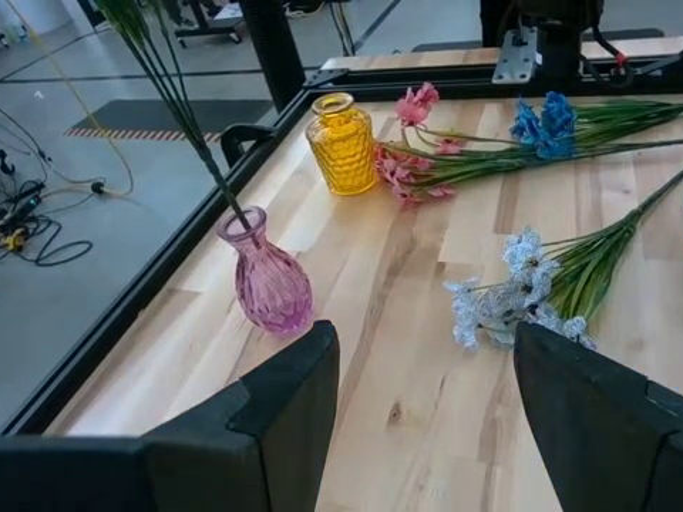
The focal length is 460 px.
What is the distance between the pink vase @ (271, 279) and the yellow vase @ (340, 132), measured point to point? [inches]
They're about 8 inches apart.
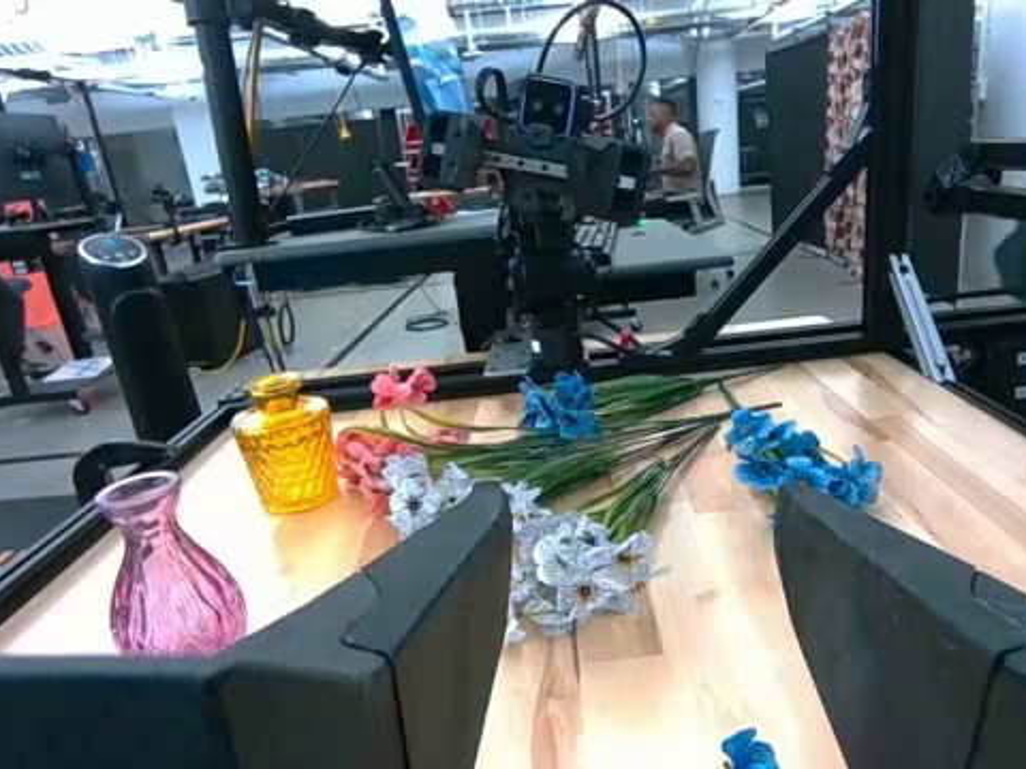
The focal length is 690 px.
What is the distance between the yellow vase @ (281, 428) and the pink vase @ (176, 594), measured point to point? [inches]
They're about 8 inches apart.
